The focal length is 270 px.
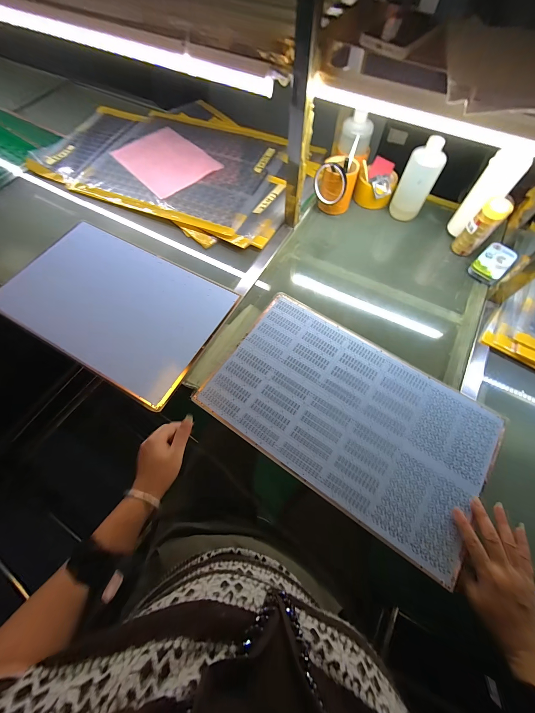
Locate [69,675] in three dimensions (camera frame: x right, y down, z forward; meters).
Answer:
(-0.130, 0.209, 0.175)

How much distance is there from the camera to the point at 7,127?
2.904 ft

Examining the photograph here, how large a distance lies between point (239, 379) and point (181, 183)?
1.909 feet

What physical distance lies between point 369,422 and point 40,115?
1.477m

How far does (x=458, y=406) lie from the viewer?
0.490 m

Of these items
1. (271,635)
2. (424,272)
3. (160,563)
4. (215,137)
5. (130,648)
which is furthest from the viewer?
(215,137)

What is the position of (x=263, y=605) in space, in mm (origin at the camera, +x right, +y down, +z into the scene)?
(-3, 210, 225)

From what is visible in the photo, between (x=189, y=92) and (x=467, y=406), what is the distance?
4.175 feet

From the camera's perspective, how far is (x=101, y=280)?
2.114 feet

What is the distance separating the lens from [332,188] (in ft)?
2.101

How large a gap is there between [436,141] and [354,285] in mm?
322

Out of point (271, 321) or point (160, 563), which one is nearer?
point (160, 563)

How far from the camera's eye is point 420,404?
1.616 feet

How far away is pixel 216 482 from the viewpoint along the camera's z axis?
0.616 metres

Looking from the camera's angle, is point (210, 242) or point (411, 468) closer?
point (411, 468)

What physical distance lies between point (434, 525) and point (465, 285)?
1.614 ft

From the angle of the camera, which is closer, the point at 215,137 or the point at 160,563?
the point at 160,563

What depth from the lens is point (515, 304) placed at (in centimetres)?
57.6

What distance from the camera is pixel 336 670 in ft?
0.676

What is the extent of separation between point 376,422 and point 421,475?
4.11 inches

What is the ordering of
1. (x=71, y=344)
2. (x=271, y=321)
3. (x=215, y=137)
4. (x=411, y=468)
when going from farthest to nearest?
(x=215, y=137) > (x=71, y=344) > (x=271, y=321) > (x=411, y=468)

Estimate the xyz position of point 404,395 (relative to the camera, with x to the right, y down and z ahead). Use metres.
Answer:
(0.258, 0.073, 0.501)

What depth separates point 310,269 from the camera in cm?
63.4
